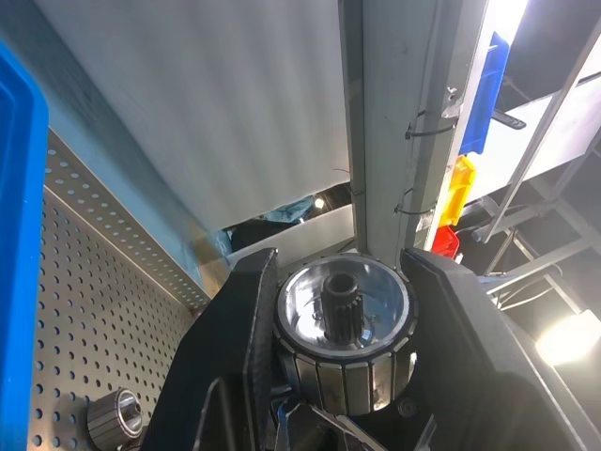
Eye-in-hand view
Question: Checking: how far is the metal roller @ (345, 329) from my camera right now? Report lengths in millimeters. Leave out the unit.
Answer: 80

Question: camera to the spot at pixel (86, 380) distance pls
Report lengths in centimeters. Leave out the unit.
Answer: 28.1

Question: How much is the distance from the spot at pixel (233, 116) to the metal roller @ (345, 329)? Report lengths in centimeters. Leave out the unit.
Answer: 70.3

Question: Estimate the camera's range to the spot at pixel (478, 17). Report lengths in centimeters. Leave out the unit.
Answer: 36.2

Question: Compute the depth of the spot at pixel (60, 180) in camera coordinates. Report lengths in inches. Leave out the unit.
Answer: 13.2

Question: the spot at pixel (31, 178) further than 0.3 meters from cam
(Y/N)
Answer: N.

